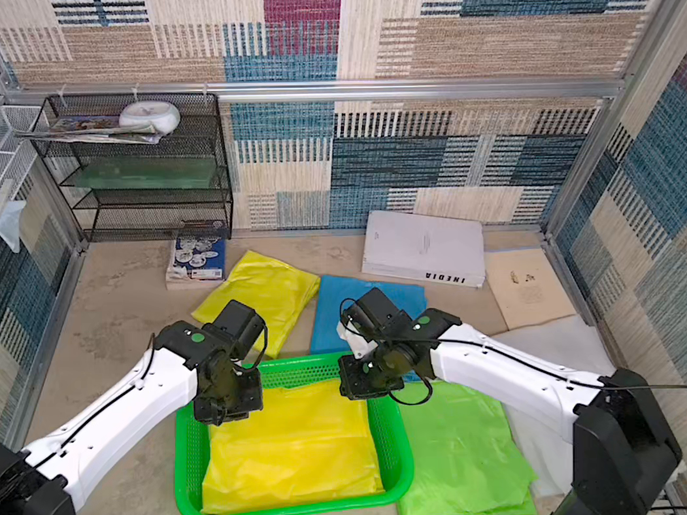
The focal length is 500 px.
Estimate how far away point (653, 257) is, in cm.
92.7
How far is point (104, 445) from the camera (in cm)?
45.8
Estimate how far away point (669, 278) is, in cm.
88.7
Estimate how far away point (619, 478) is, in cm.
44.9
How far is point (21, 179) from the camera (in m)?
0.856
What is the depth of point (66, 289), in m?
1.190
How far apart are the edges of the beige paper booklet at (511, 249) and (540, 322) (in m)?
0.187
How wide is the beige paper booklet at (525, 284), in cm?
17.4
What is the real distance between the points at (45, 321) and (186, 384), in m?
0.733
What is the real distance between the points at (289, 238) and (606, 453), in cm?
87.5
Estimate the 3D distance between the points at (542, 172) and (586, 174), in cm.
9.0
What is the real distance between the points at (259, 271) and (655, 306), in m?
0.782
